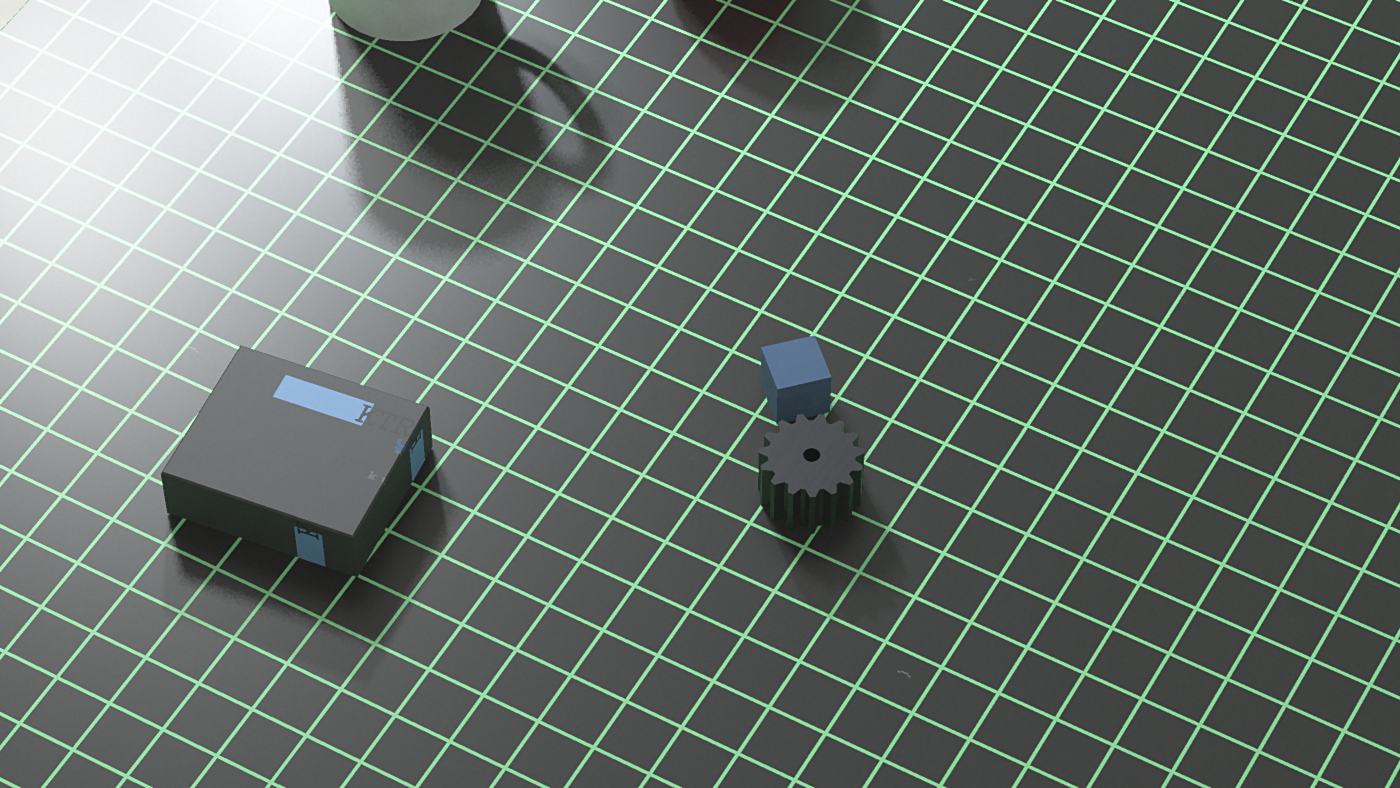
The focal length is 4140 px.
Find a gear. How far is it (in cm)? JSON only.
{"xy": [811, 473], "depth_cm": 160.6}
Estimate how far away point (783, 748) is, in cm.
155.4
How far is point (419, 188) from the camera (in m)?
1.73
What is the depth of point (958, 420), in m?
1.65
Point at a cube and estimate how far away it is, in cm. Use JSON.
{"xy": [795, 379], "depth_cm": 163.7}
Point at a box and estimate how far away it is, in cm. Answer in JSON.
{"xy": [297, 460], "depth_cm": 160.6}
